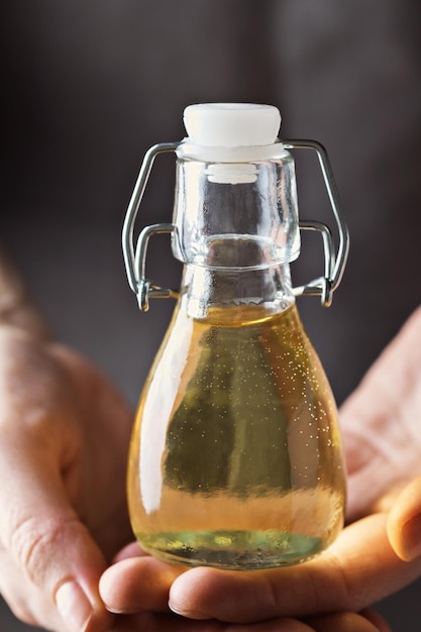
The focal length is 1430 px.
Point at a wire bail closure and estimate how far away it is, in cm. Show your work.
Pixel: (320, 227)
Opposite edges: (122, 235), (346, 229)
Size in the image = √((346 − 122)² + (235 − 229)²) = 224 px
Actual size ≈ 5.5 cm
Distance = focal length × actual size ÷ size in the image = 1430 × 5.5 ÷ 224 = 35.1 cm
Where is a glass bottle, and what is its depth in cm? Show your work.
Pixel: (236, 362)
Opposite edges: (232, 104), (236, 568)
Size in the image = √((236 − 232)² + (568 − 104)²) = 464 px
Actual size ≈ 11.1 cm
Distance = focal length × actual size ÷ size in the image = 1430 × 11.1 ÷ 464 = 34.2 cm
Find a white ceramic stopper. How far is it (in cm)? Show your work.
Pixel: (231, 124)
Opposite edges: (184, 122), (280, 124)
Size in the image = √((280 − 184)² + (124 − 122)²) = 96 px
Actual size ≈ 2.2 cm
Distance = focal length × actual size ÷ size in the image = 1430 × 2.2 ÷ 96 = 32.8 cm
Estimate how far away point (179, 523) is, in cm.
34.2
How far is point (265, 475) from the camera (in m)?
0.337
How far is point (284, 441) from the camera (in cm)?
33.9
